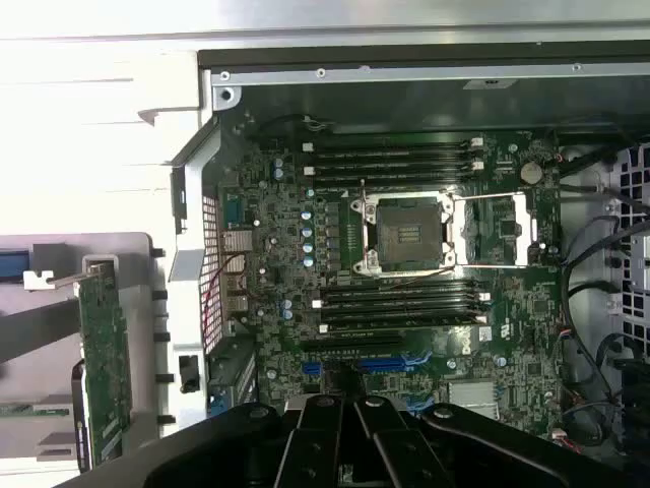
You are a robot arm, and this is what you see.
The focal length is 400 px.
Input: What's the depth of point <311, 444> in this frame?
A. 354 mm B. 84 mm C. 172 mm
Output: B.
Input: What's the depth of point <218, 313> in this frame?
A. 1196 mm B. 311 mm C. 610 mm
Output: B.
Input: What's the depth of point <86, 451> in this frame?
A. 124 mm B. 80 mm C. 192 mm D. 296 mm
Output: D.
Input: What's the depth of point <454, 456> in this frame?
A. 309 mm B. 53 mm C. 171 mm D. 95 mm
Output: D.
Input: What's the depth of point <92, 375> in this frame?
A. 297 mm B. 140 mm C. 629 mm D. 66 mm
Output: A.
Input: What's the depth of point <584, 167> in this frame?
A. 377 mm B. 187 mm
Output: A.
